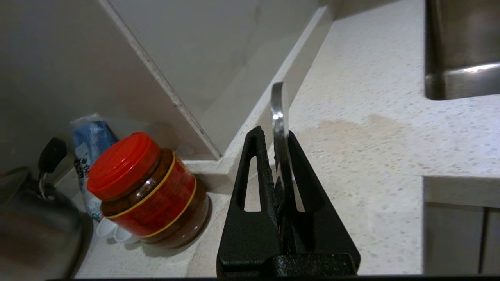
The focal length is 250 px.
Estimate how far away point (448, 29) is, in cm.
51.6
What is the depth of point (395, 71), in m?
0.345
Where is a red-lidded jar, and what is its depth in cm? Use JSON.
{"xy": [151, 194], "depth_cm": 22.8}
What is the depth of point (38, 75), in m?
0.311
